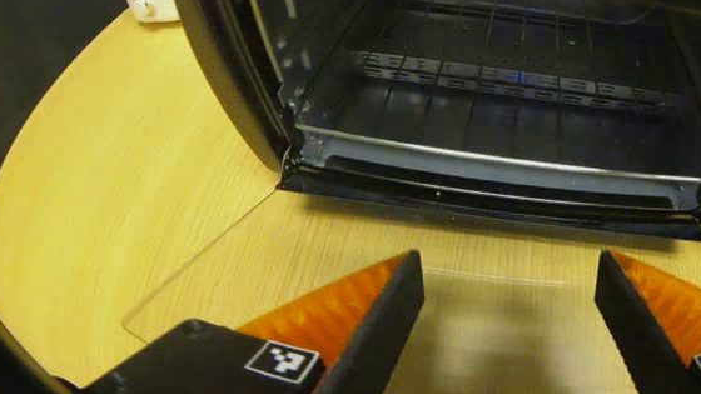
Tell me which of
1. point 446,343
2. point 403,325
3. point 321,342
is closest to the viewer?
point 321,342

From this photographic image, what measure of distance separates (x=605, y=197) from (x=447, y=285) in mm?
103

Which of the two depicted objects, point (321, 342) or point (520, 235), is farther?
point (520, 235)

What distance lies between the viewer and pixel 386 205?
0.248 m

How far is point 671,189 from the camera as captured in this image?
16.5cm

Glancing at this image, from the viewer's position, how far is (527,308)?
197 mm

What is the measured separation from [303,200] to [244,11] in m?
0.142

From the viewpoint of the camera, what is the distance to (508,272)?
8.25 inches

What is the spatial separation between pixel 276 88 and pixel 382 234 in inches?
4.37

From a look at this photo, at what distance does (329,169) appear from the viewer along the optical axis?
0.773ft

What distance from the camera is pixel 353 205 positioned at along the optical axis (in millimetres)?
255

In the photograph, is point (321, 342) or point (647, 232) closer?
point (321, 342)

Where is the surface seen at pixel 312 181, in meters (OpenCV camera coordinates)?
(-0.023, -0.009, 0.240)

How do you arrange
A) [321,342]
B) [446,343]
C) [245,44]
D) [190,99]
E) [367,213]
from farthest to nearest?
[190,99]
[367,213]
[446,343]
[245,44]
[321,342]

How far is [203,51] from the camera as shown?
170 mm

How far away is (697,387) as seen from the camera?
0.054 meters

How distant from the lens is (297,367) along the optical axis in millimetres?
91

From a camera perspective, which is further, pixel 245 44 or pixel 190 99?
pixel 190 99

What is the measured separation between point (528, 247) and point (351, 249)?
10.4 centimetres

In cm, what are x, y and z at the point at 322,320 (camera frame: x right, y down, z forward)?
(-1.2, 4.4, 12.2)

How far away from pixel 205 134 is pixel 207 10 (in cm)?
18.0

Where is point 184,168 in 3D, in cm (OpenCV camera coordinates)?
(-13.5, -1.6, 30.1)

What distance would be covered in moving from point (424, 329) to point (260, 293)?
99mm
